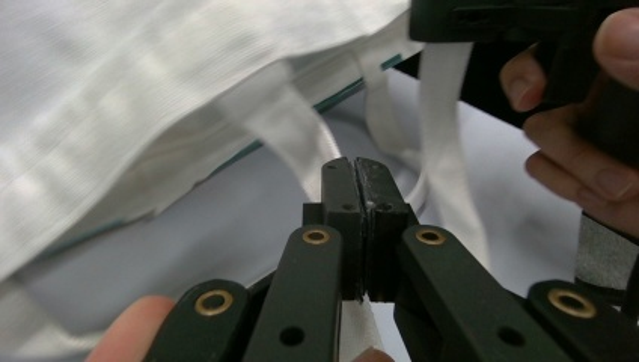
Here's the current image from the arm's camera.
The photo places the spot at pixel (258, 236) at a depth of 7.2 inches.
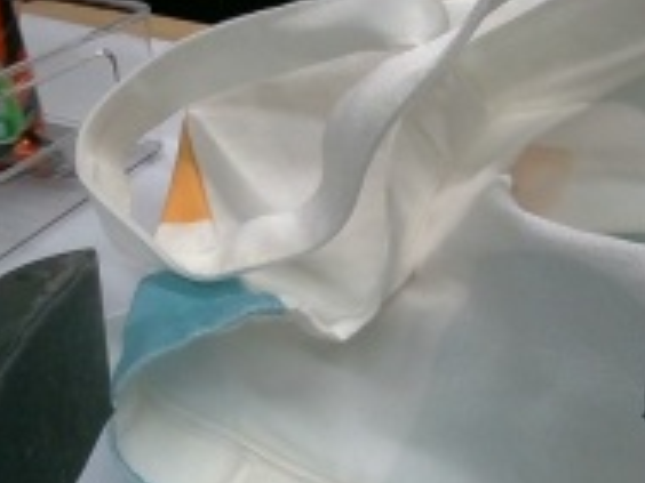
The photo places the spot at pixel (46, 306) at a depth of 3.3 inches.
